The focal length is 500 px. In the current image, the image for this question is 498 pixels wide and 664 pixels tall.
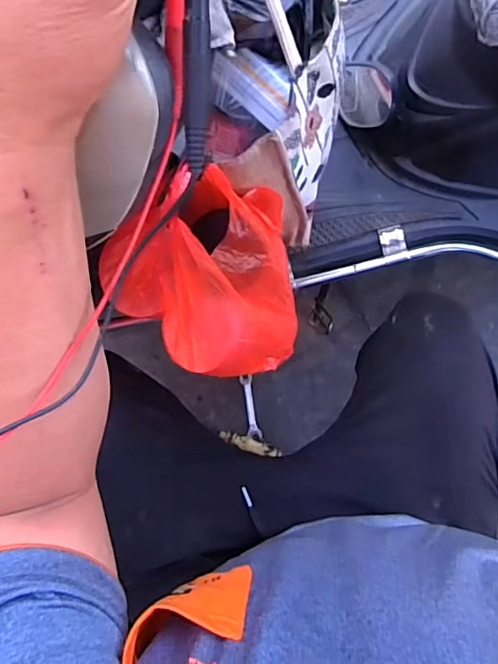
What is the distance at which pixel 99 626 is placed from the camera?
277 mm

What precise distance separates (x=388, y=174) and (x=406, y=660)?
2.224ft

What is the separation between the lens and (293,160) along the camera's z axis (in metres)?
0.495

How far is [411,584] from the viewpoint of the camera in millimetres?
332

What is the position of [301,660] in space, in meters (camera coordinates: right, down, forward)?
(0.028, 0.175, 0.266)

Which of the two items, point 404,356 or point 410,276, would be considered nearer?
point 404,356

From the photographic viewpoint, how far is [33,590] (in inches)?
10.36

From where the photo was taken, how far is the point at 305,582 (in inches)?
13.73

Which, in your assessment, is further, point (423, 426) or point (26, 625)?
point (423, 426)

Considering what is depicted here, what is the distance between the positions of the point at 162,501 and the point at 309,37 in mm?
532

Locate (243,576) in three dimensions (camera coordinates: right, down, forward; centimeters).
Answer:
(-0.4, 18.2, 37.1)

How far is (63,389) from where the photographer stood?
25.0cm

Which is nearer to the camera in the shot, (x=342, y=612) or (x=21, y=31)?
(x=21, y=31)

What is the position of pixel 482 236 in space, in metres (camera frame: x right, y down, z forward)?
(0.350, -0.144, 0.747)

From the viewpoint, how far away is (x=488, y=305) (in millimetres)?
1039

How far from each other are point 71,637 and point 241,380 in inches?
30.08

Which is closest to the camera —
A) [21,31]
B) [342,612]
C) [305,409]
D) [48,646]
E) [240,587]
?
[21,31]

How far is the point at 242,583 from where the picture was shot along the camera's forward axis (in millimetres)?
356

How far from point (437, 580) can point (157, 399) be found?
42.7cm

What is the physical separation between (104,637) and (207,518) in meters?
0.332

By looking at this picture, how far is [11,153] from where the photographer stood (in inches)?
6.59

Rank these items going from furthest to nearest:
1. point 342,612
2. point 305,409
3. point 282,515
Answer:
point 305,409
point 282,515
point 342,612

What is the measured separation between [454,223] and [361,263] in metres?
0.148
